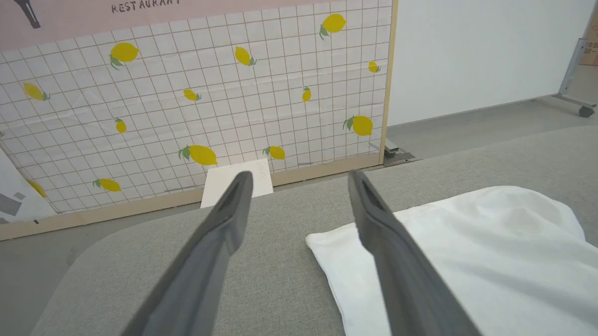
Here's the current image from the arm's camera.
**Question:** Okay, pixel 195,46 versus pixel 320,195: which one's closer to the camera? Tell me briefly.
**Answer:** Pixel 320,195 is closer.

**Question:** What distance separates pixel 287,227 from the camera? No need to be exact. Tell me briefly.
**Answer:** Roughly 34 centimeters.

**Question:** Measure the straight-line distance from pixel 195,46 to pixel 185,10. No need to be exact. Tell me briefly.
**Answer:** About 9 centimeters apart.

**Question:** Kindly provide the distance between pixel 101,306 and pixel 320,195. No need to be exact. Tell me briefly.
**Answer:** roughly 31 centimeters

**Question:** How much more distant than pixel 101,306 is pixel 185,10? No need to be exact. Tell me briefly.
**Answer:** By about 33 centimeters.

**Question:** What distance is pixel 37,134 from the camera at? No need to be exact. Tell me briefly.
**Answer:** It's about 69 centimeters away.

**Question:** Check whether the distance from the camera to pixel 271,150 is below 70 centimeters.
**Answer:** no

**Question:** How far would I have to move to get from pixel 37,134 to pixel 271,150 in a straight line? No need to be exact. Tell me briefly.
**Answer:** Straight line: 72 centimeters.

